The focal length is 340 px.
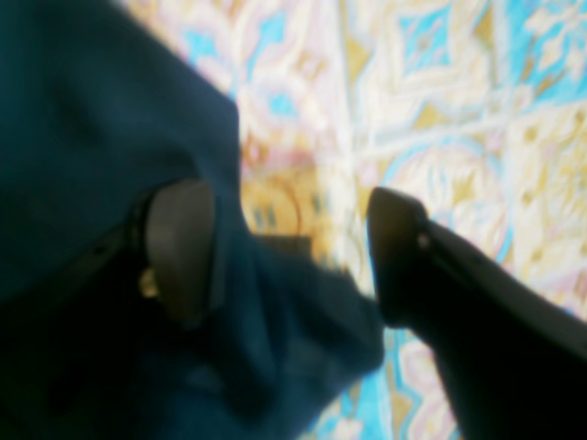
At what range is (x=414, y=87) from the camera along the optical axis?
0.164 m

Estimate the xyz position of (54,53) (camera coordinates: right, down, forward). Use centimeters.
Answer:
(-8.2, -5.7, 11.2)

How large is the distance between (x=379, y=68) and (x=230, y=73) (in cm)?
7.0

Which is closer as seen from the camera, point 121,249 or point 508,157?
point 121,249

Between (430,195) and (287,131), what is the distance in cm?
8.1

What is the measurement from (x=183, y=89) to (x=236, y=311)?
9.0 centimetres

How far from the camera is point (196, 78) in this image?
0.135m

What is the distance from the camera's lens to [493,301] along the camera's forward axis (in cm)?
6.3

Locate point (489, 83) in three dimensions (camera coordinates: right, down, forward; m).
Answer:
(0.099, -0.069, 0.173)

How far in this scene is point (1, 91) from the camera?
11.0 cm

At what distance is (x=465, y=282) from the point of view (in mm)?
69

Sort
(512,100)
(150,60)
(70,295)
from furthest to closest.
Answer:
(512,100), (150,60), (70,295)

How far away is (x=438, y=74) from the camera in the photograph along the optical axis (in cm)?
16.6

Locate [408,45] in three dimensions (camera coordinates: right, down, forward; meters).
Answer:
(0.054, -0.083, 0.160)

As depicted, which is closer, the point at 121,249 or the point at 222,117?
the point at 121,249

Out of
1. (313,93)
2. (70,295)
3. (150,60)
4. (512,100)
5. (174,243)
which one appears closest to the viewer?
(70,295)

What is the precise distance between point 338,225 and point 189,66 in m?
0.096

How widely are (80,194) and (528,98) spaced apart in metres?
0.218

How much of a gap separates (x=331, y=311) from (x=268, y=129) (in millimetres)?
85

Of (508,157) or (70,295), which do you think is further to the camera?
(508,157)

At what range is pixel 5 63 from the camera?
0.109m

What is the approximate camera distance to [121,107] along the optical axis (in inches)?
4.66

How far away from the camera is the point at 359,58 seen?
0.156 meters
